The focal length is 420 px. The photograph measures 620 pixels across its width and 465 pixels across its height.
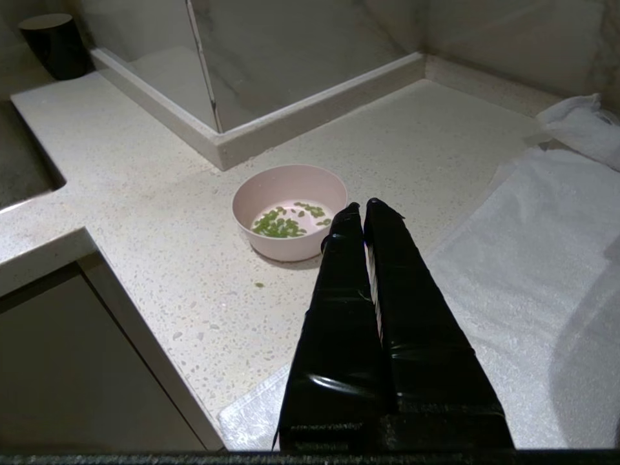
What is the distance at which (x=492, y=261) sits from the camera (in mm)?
401

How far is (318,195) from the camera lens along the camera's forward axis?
0.483 metres

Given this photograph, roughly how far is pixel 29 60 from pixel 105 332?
2.021 ft

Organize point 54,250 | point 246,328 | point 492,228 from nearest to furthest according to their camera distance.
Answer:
point 246,328, point 492,228, point 54,250

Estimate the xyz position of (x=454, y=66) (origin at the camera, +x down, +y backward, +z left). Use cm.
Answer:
(-27.9, -68.7, -24.1)

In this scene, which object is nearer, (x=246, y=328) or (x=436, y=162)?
(x=246, y=328)

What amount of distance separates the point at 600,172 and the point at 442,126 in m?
0.218

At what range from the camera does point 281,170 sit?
47.6 centimetres

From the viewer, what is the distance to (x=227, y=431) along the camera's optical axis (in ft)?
0.971

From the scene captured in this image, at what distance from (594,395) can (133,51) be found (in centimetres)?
72.5

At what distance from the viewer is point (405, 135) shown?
1.968 ft

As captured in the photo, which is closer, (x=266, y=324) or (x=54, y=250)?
(x=266, y=324)

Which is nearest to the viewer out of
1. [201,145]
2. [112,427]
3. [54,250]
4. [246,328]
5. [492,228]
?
[246,328]

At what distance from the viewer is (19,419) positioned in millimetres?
601

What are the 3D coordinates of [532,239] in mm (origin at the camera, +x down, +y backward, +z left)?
(7, -417, -229)

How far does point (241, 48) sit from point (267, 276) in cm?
28.5

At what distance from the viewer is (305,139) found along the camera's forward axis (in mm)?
609

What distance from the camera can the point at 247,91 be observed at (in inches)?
21.38

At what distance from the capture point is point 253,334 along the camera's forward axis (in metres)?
0.371

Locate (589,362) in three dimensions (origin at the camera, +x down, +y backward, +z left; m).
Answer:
(0.102, -0.312, -0.219)

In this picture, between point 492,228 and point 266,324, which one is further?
point 492,228

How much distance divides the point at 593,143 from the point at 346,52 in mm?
357

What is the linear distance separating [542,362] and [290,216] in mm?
288
